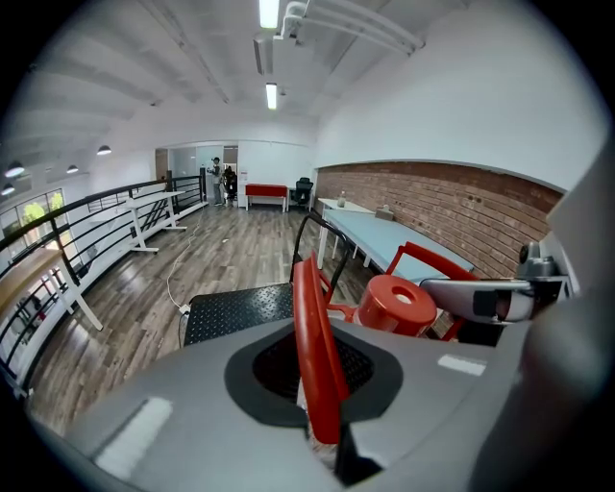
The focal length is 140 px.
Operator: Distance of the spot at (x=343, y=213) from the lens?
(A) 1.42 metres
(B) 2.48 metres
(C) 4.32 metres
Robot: A
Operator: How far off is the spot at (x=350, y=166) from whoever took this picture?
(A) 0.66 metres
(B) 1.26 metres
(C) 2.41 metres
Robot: C
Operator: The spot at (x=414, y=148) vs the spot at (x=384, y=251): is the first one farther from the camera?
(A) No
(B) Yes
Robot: B
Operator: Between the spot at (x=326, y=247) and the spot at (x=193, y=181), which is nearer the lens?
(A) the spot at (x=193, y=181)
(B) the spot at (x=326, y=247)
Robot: B
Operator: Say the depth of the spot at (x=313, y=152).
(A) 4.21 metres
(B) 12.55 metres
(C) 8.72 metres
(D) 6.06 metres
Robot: A
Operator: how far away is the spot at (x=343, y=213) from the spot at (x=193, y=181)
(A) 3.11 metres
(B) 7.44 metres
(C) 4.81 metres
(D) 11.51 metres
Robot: C
